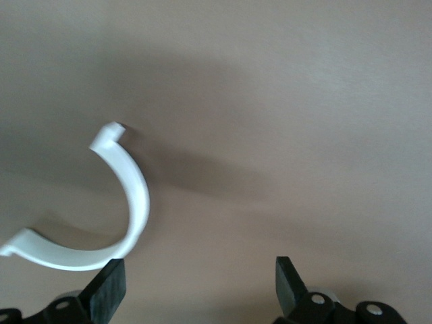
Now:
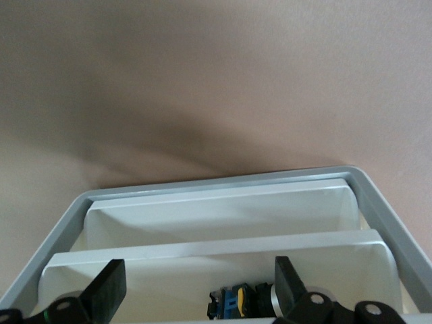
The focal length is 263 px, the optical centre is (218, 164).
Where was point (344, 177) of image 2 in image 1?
out of view
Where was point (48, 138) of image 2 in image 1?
out of view
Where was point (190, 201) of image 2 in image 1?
out of view
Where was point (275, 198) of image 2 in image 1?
out of view
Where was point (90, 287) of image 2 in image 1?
on the gripper
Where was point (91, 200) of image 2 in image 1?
out of view
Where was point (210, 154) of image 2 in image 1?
out of view
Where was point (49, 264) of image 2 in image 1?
out of view
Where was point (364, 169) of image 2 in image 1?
out of view
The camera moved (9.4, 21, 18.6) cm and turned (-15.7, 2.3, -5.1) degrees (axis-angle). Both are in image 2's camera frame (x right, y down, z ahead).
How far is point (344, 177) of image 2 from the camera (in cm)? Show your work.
In image 1: out of view, so can't triangulate
Depth by eye ≈ 23.9 cm
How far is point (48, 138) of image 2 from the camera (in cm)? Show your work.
In image 1: out of view, so can't triangulate
Depth by eye ≈ 24.9 cm
